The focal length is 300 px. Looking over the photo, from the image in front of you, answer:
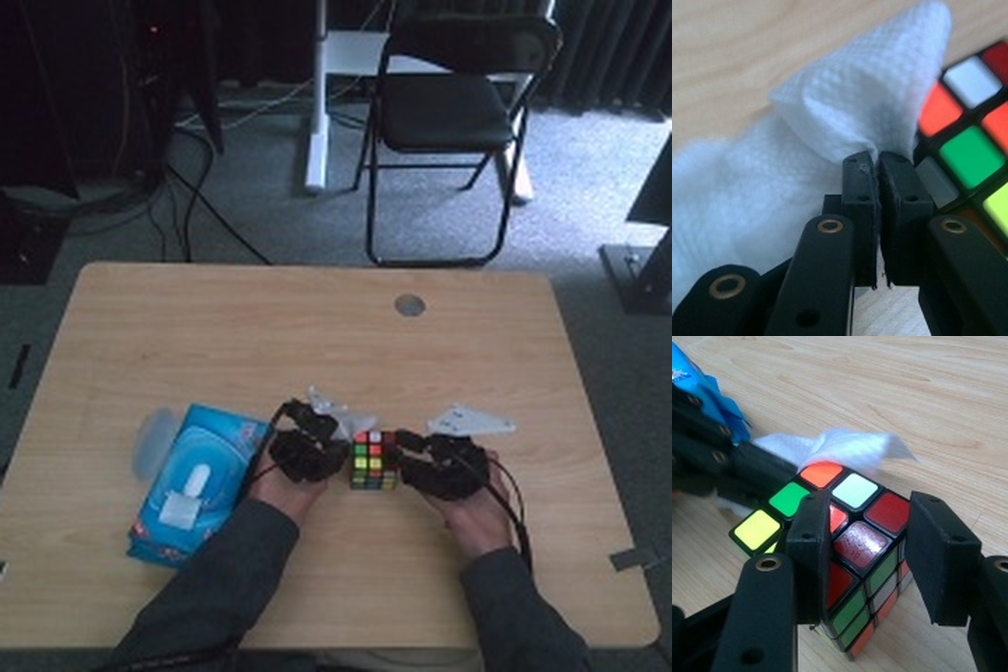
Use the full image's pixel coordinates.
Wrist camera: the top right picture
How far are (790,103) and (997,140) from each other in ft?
0.218

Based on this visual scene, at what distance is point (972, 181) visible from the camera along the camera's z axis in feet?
0.274

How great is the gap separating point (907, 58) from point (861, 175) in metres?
0.037

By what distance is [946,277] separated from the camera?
0.185 ft

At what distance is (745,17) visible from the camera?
0.168 m

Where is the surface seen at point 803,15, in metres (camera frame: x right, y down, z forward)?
(-0.021, -0.087, 0.174)

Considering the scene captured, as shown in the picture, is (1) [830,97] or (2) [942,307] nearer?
(2) [942,307]

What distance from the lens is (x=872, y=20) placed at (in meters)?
0.179

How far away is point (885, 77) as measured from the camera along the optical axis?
0.086 meters

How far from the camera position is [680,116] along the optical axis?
0.463ft

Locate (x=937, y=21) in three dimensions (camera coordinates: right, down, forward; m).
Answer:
(0.029, -0.044, 0.090)

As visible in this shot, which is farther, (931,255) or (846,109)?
(846,109)

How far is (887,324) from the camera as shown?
0.119m

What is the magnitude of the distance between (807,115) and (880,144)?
0.026 m

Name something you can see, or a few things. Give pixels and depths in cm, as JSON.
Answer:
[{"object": "white tissue", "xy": [757, 189], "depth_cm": 11.4}]

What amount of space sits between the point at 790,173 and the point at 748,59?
0.079 meters

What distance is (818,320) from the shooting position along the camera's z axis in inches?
1.86
